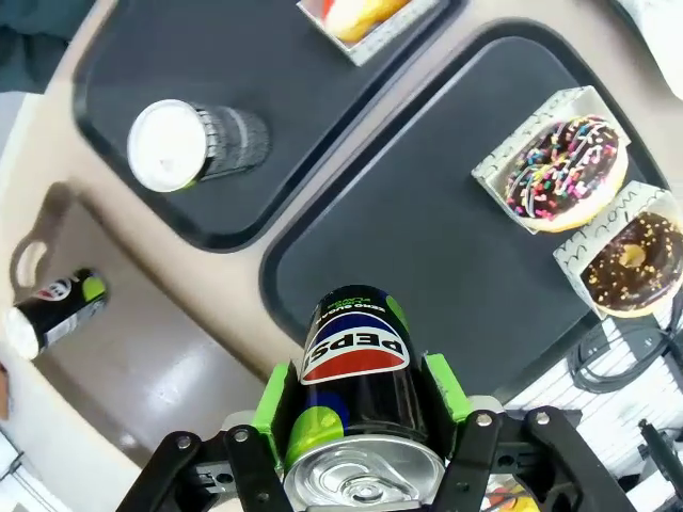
From the lens, the dark drink can at (354, 368) is about 13 cm away.
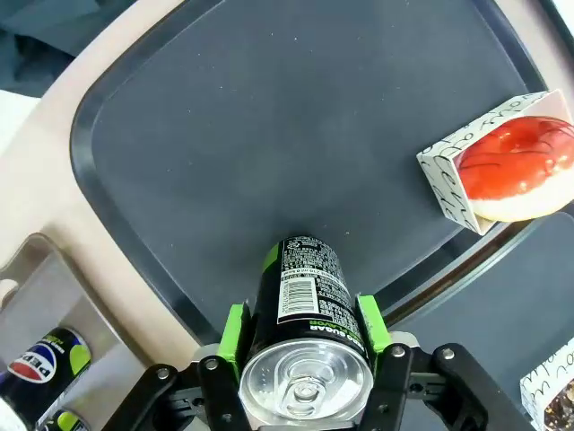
From the lens, the black drink can at (303, 283) is about 14 cm away.
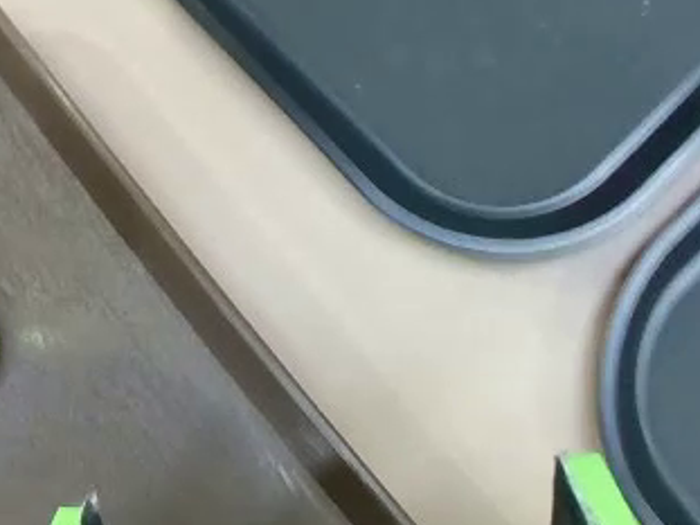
From the lens, the brown tray at (237, 370) is about 24 cm away.
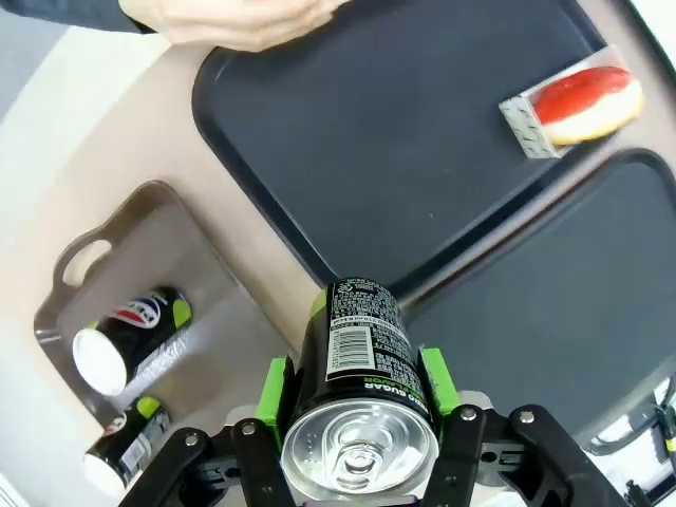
From the lens, the can at (359, 360) is about 12 cm away.
